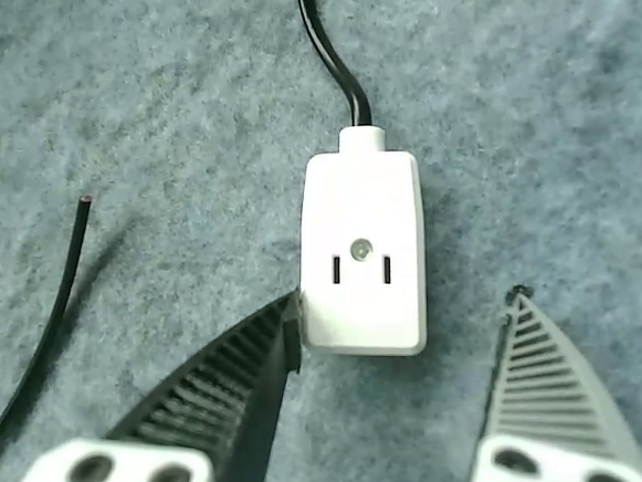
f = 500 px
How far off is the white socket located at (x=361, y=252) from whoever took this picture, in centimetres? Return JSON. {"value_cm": 11.6}
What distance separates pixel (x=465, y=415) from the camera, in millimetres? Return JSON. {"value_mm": 128}
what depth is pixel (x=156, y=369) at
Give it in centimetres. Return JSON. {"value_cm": 14.6}
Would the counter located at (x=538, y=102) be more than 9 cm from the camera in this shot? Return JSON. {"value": true}
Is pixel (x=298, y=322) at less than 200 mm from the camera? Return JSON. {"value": true}
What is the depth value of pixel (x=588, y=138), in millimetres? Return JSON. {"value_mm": 129}
